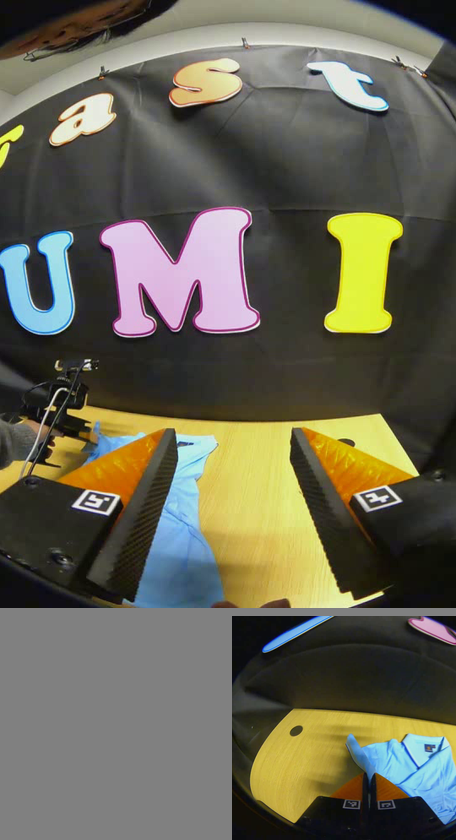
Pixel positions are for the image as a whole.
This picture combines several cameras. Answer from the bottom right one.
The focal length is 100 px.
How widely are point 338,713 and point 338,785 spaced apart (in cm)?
25.8

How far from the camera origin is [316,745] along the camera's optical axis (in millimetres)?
266

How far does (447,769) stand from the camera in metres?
0.12

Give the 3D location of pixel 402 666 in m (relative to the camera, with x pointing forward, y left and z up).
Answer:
(0.135, -0.102, 0.142)

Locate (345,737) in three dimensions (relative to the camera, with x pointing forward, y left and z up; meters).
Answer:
(0.271, -0.005, -0.030)

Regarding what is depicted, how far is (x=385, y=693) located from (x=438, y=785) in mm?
285

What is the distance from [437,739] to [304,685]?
0.43 metres

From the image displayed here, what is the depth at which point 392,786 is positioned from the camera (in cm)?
8.4

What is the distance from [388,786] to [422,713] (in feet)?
0.91

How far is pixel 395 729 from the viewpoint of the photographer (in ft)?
0.86

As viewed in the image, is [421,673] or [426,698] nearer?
[421,673]

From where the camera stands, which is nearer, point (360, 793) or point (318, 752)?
point (360, 793)

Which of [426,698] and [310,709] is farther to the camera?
[310,709]

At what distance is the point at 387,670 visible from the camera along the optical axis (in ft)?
0.52

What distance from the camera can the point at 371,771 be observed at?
0.14 meters

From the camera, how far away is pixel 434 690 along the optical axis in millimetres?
149

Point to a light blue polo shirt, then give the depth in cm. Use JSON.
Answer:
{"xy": [420, 771], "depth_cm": 14.7}

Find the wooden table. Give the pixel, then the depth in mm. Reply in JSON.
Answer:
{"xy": [302, 762], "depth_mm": 231}

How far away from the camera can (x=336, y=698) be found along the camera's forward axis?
27.8 cm
